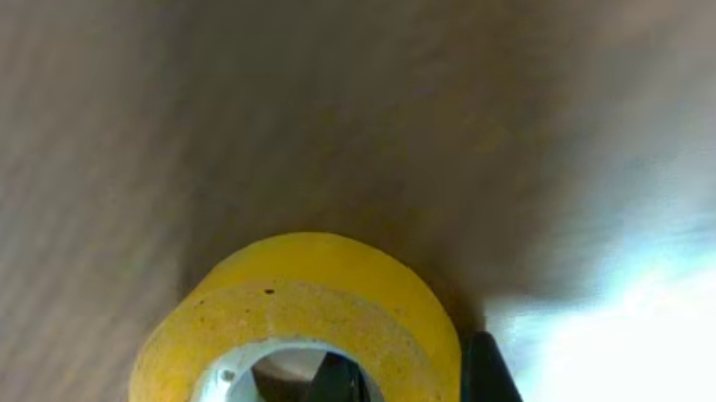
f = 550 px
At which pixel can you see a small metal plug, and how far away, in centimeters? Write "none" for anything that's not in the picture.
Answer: none
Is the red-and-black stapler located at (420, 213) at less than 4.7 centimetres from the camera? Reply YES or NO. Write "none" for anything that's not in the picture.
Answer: none
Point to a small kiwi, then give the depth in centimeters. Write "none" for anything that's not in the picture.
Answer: none
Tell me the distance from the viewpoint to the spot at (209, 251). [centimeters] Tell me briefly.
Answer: About 10.2 centimetres.
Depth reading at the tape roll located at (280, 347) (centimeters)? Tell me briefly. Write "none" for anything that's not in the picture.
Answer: Close to 8.9 centimetres.
